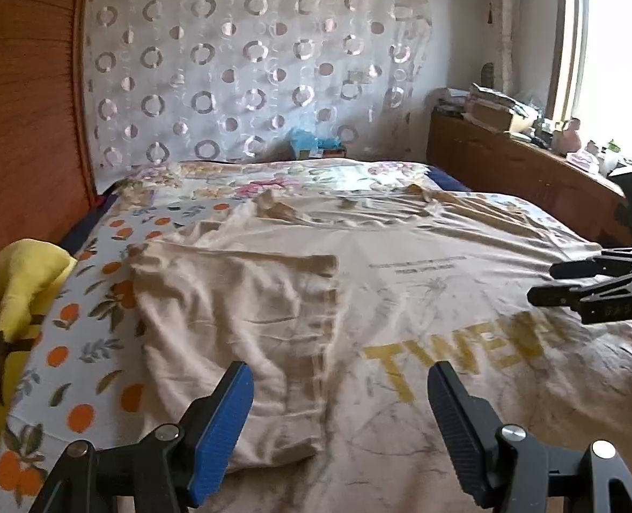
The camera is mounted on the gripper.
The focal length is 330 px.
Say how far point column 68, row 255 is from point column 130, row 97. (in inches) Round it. 67 in
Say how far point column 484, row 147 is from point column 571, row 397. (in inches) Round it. 74 in
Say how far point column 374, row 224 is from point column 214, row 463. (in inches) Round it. 12 in
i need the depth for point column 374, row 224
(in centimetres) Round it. Approximately 36 cm.
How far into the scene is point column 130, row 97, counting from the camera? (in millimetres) Close to 1596 mm.
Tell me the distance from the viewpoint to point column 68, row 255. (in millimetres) That's 400 mm.
